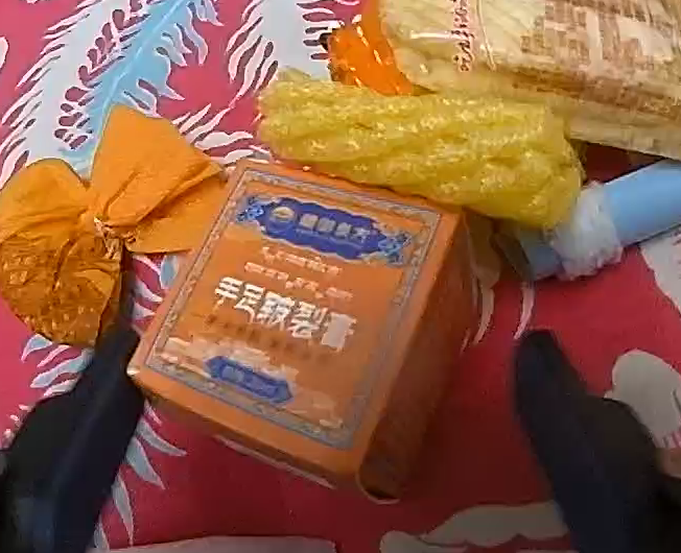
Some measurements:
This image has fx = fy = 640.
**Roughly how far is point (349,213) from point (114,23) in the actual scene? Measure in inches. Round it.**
Roughly 6 inches.

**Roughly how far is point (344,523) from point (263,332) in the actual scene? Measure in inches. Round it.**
Roughly 2 inches.

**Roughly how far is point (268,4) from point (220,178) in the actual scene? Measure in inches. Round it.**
Roughly 3 inches.

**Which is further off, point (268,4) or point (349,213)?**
Point (268,4).

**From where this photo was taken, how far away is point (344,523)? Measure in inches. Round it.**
Roughly 5 inches.

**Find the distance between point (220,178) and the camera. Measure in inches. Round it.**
Roughly 7 inches.

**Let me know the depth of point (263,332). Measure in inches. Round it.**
Roughly 4 inches.

